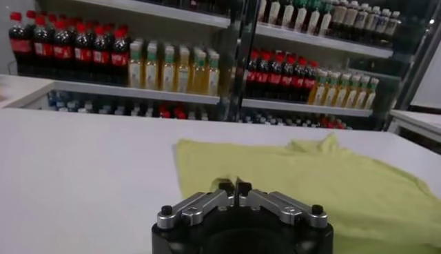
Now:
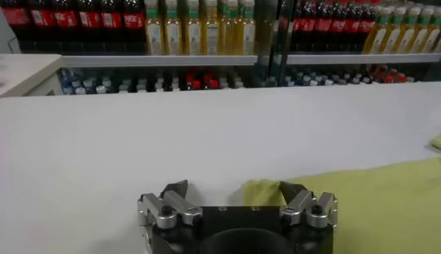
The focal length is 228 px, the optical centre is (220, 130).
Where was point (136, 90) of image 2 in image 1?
[113, 115]
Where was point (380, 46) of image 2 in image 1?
[321, 100]
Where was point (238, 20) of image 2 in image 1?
[206, 68]
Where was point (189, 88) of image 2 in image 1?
[161, 117]
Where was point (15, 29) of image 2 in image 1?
[17, 55]
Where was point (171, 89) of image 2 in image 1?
[145, 116]
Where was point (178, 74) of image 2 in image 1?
[152, 105]
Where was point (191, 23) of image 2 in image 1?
[166, 66]
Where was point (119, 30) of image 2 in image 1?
[106, 65]
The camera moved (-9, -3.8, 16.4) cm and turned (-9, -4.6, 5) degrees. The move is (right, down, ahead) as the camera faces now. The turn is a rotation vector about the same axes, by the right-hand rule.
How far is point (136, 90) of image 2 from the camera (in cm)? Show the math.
Match in image 1: (113, 115)
Lens distortion: small
With the camera's turn undone = (113, 115) rotated by (9, 4.6, -5) degrees = (130, 88)
Shift in x = 130 - 136 = -6 px, too small to triangulate
Depth ≈ 100.8 cm
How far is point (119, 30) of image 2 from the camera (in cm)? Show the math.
Match in image 1: (106, 65)
Lens distortion: small
With the camera's turn undone = (106, 65) rotated by (9, 4.6, -5) degrees = (116, 37)
Shift in y = 37 - 30 = 7 px, too small to triangulate
Depth ≈ 80.5 cm
